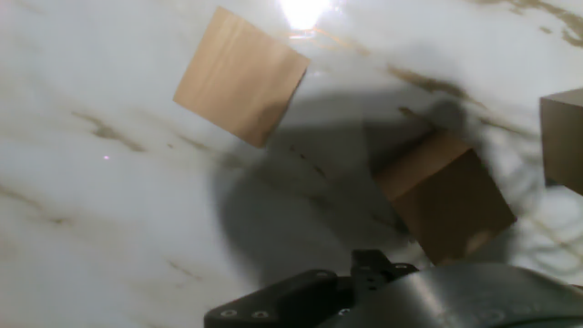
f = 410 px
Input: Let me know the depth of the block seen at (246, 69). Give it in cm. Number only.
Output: 23.4
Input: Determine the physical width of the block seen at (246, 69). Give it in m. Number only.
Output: 0.060
